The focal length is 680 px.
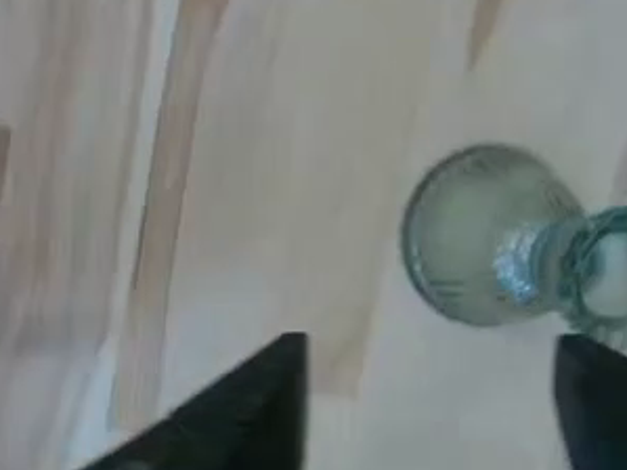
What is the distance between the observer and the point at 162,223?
241 millimetres

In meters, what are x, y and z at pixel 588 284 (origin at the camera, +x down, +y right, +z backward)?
(0.013, 0.070, -0.167)

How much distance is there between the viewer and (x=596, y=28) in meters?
0.27

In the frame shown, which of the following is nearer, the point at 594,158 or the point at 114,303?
the point at 114,303

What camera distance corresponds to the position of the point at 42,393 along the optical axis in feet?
0.79

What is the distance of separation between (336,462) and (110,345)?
9.6 cm

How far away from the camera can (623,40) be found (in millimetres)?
268

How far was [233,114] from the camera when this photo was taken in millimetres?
242

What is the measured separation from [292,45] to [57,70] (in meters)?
0.08

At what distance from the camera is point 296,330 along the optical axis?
0.835ft

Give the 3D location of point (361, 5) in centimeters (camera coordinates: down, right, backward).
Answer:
(-8.3, 1.8, -24.6)

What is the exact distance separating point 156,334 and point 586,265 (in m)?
0.15

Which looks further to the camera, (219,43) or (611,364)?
(219,43)

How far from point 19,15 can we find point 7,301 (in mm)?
93

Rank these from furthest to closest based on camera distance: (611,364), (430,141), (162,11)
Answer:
(430,141) > (162,11) > (611,364)

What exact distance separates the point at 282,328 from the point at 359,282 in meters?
0.03

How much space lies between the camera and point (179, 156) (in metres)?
0.24

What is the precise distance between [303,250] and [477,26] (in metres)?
0.11

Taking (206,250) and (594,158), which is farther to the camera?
(594,158)

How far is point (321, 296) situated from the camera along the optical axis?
0.836 feet

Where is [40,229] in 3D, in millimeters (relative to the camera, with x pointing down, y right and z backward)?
(-2, -90, -234)

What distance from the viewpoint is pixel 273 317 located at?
0.827 feet

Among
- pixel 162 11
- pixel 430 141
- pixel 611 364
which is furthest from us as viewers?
pixel 430 141
